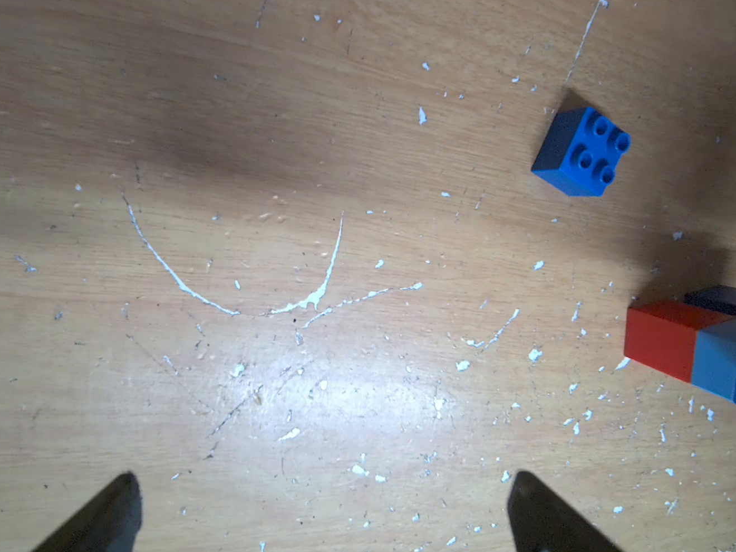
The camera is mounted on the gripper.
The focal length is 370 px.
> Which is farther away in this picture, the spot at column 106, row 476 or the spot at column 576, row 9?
spot at column 576, row 9
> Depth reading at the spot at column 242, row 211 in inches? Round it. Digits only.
7
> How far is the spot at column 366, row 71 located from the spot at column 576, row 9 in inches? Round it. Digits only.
5
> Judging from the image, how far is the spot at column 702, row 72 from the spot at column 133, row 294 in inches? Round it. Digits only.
13
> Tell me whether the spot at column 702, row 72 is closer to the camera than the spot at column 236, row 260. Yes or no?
no
